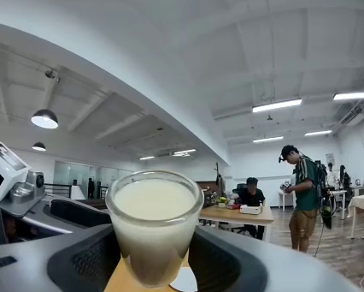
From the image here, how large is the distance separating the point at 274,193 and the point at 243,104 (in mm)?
4135

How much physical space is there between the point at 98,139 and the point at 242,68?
6678 millimetres

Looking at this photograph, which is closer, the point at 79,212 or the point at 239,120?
the point at 79,212

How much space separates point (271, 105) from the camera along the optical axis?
2776mm

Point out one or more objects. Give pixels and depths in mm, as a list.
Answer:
- cup (153, 223): 51 mm

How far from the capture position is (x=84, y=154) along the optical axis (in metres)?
5.588

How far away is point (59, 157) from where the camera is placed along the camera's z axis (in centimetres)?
444.2

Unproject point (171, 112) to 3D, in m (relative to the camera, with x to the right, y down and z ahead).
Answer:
(-0.142, -0.509, 1.970)

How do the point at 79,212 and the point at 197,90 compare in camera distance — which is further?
the point at 197,90

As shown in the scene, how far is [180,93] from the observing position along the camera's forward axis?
2.458m

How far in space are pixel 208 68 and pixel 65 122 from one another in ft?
18.105

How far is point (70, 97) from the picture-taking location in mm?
2823

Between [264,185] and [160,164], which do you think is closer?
[264,185]

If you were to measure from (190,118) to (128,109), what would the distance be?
2.293 m

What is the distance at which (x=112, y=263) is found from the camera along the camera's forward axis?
0.198ft

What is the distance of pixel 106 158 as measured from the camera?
6.678m

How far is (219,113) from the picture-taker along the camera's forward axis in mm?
4582

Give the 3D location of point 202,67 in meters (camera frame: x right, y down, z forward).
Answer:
(0.494, -1.772, 2.800)
